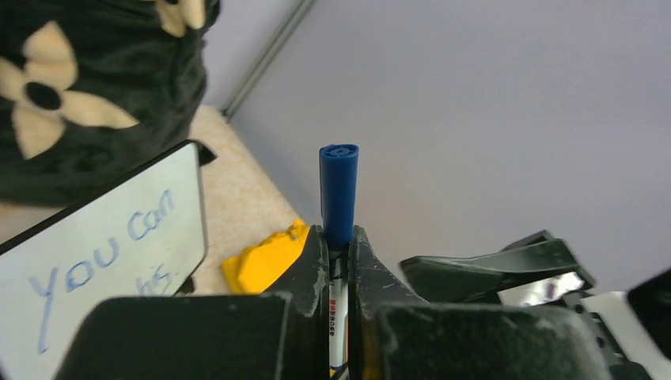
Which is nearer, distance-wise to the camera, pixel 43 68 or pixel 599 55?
pixel 43 68

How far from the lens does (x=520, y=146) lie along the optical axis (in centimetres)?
71.3

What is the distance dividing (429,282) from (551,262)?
8.2 cm

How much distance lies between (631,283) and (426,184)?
441mm

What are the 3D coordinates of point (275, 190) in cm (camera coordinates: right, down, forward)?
(-17.1, 0.1, 89.4)

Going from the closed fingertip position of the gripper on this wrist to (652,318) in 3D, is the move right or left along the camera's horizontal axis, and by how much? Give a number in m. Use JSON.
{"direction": "right", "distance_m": 0.181}

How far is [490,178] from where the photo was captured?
74.8cm

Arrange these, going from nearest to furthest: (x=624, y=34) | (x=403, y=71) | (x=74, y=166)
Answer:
(x=74, y=166) < (x=624, y=34) < (x=403, y=71)

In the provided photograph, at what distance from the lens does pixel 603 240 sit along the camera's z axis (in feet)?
2.203

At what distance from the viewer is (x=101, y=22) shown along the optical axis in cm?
37.0

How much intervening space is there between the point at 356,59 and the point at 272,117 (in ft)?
0.958

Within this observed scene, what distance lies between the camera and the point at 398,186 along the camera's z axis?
84.1 centimetres

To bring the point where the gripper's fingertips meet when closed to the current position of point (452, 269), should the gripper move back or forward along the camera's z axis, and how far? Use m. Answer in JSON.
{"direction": "forward", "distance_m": 0.039}

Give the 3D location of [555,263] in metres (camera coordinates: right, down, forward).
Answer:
(0.132, 0.045, 0.209)

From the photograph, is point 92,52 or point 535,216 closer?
point 92,52

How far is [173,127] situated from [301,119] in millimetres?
457

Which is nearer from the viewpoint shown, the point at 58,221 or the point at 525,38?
the point at 58,221

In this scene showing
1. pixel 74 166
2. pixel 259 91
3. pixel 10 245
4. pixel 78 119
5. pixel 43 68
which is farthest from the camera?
pixel 259 91

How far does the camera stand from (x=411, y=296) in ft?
0.270

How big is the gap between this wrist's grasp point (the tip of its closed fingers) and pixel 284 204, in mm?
749

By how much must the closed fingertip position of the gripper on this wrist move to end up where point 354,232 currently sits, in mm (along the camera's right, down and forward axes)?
(5, -3, -14)

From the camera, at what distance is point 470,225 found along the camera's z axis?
0.779 m

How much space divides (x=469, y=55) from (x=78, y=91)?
69.7cm

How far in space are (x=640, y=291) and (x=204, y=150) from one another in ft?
2.517

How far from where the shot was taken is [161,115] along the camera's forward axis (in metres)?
0.472

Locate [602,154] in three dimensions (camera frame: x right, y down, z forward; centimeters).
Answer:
(50.5, -6.8, 65.3)

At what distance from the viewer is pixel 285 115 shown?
3.143ft
